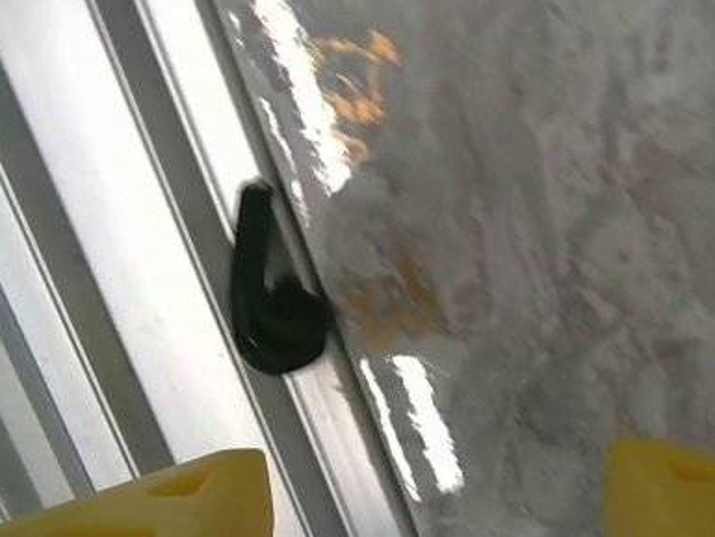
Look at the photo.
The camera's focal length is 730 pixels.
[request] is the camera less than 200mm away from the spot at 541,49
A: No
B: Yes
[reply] B
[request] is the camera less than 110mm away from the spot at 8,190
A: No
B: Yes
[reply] A
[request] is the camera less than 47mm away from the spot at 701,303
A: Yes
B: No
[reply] B
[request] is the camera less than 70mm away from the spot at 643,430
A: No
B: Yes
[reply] A
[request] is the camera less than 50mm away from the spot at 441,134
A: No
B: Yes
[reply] A
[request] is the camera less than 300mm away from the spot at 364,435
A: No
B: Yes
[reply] B
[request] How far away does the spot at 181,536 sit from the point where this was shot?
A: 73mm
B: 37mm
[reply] A
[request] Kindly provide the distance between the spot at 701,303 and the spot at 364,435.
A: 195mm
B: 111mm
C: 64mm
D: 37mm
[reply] C
